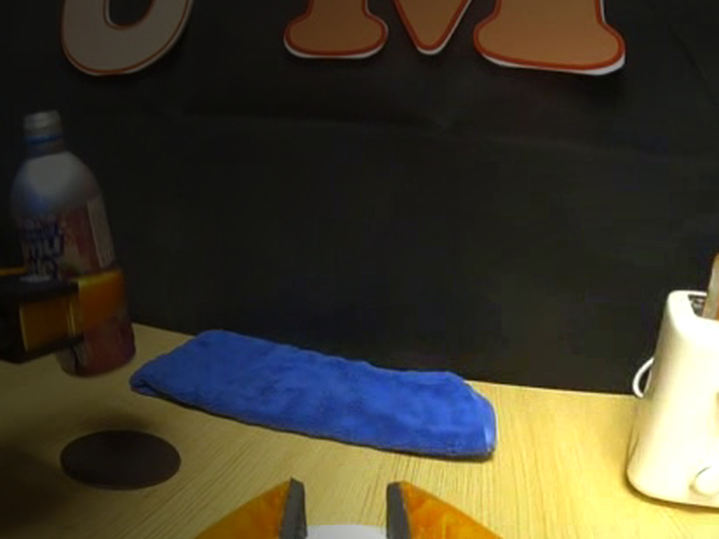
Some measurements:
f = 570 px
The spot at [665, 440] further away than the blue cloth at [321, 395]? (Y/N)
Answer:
N
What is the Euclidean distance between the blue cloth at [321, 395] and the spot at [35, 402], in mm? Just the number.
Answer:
275
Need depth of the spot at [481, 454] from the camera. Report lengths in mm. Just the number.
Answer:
446
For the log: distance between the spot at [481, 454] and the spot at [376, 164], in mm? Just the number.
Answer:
341
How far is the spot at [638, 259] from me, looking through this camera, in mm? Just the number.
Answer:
504
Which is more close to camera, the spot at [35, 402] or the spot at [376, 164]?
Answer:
spot at [35, 402]
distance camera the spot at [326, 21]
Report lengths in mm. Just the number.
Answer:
547
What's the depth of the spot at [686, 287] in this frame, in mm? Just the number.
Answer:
494
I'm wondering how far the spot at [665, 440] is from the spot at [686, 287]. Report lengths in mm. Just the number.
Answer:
214
